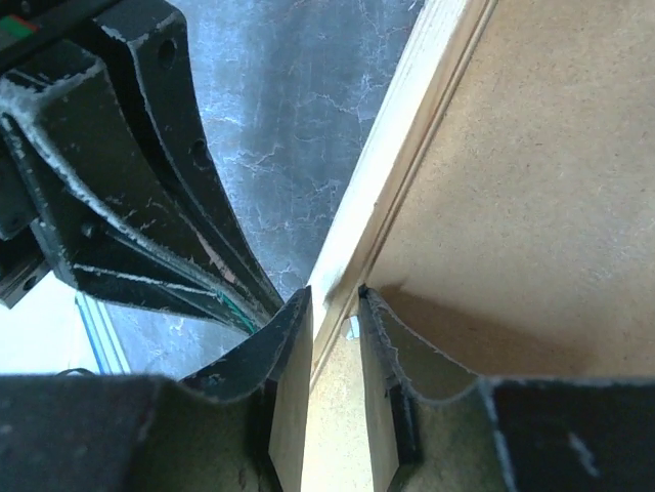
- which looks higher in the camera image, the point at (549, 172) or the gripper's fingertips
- The point at (549, 172) is higher in the camera image.
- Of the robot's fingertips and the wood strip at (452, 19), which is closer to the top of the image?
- The wood strip at (452, 19) is nearer the top of the image than the robot's fingertips.
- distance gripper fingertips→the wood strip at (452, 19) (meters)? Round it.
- About 0.09 meters straight-line.
